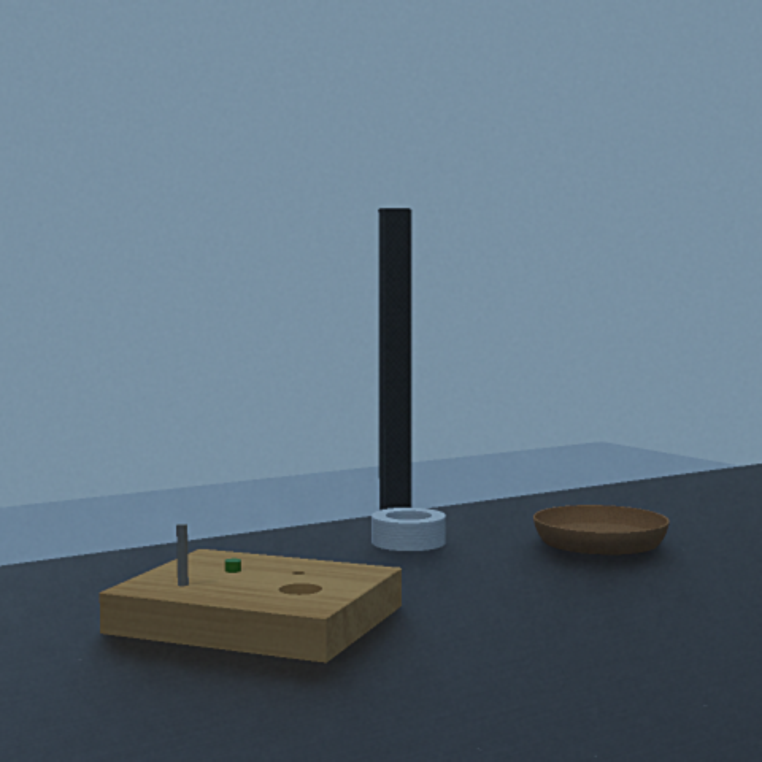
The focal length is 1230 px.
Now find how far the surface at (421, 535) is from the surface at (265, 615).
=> ~23.5 cm.
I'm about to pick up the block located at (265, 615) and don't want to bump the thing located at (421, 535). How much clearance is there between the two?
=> ~12.4 cm.
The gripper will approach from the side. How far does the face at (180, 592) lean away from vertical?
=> ~88 degrees.
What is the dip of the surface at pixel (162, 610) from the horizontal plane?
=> ~90 degrees.
